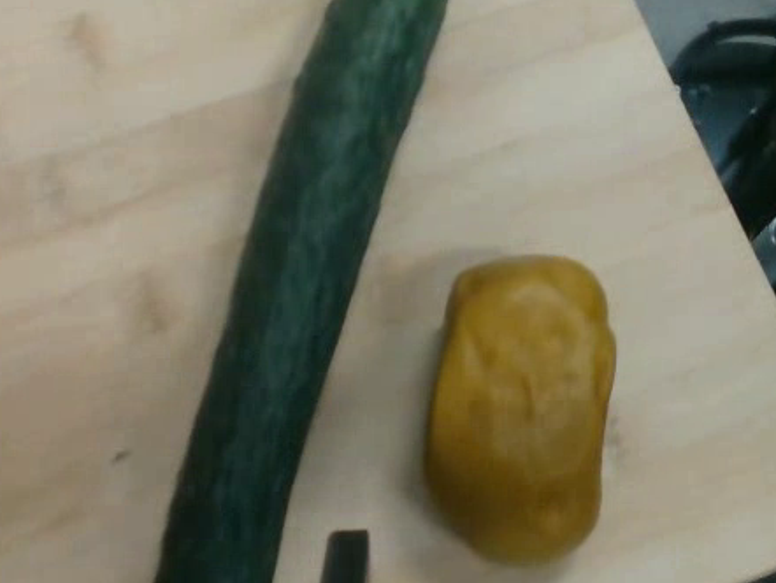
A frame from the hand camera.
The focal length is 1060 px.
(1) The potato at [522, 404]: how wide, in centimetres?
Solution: 5.0 cm
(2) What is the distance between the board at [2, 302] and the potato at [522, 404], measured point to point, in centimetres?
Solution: 17.5 cm
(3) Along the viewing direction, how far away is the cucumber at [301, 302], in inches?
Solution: 12.5 in
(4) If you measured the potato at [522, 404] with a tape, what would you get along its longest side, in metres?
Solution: 0.091 m
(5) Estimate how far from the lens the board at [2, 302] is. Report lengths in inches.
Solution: 13.7 in
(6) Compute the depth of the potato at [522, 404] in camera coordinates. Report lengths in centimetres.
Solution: 29.7 cm
